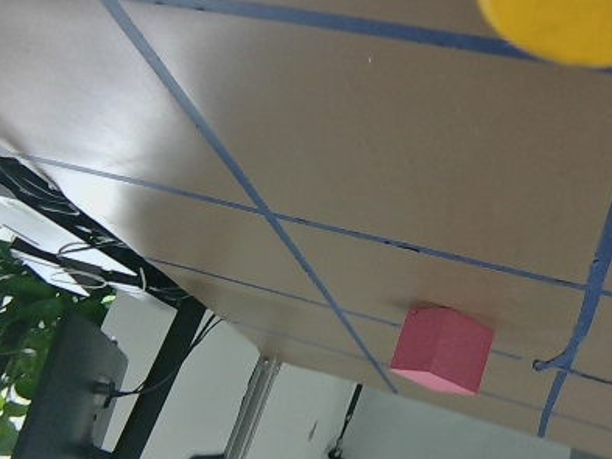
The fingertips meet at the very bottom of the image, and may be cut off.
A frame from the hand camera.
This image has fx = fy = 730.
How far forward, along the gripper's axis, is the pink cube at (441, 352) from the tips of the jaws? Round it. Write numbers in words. forty-three centimetres
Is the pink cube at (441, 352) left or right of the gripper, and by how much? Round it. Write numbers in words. right three centimetres
